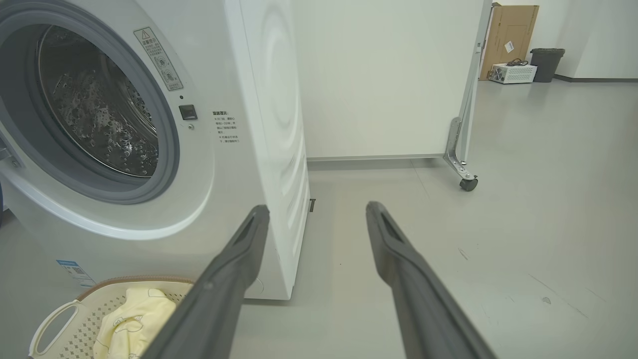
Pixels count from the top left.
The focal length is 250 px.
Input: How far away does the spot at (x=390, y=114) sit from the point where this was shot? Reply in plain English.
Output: Looks like 97.1 cm.
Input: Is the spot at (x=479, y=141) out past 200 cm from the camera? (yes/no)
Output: no
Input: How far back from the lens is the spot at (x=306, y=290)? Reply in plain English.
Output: About 61.6 cm.
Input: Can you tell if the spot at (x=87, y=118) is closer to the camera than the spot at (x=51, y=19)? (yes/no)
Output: no
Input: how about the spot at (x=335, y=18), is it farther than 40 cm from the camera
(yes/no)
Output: yes
